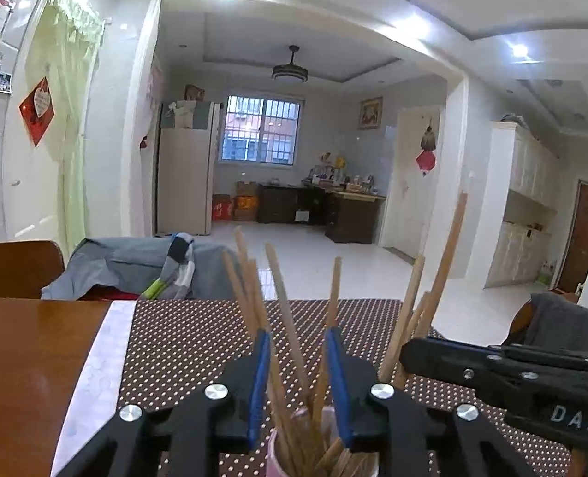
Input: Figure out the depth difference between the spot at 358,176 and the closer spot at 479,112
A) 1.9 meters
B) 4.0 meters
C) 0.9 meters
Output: A
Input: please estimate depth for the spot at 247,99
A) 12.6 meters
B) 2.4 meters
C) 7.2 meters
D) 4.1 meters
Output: D
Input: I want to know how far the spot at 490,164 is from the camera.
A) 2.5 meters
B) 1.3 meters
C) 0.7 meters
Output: A
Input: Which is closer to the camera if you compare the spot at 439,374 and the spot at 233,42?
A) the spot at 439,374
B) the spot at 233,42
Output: A
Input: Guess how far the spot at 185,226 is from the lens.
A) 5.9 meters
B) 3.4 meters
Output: B
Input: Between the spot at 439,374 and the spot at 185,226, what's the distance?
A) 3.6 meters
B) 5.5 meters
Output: A
